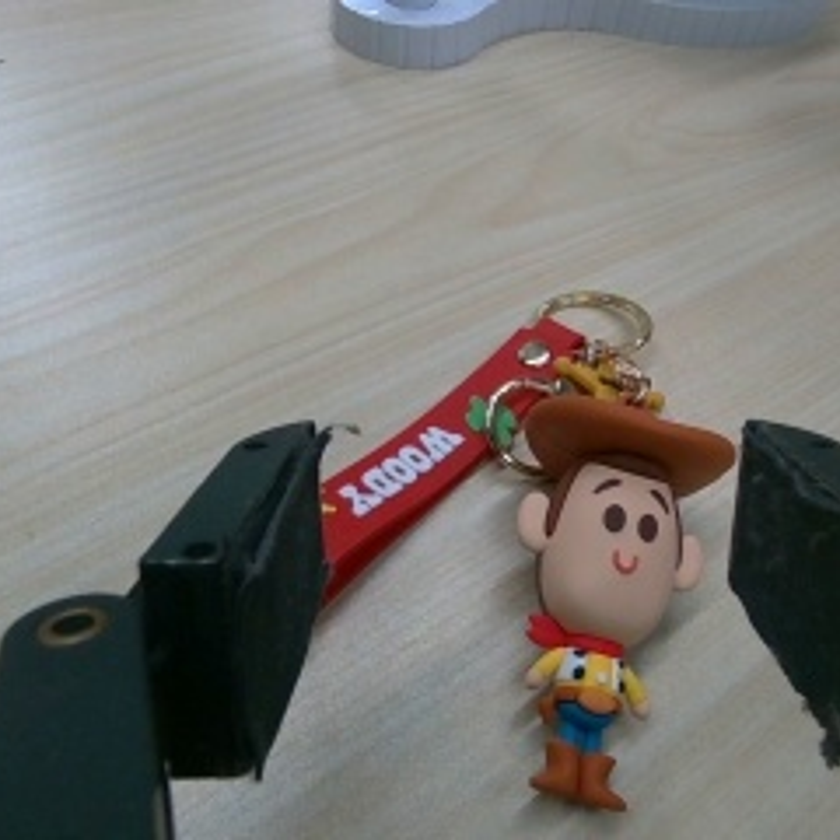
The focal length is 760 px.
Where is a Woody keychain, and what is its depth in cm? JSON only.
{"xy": [621, 463], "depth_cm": 14.0}
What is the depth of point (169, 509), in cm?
15.1
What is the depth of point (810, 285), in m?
0.219
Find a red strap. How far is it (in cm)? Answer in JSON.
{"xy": [390, 488], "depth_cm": 15.1}
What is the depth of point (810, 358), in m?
0.199
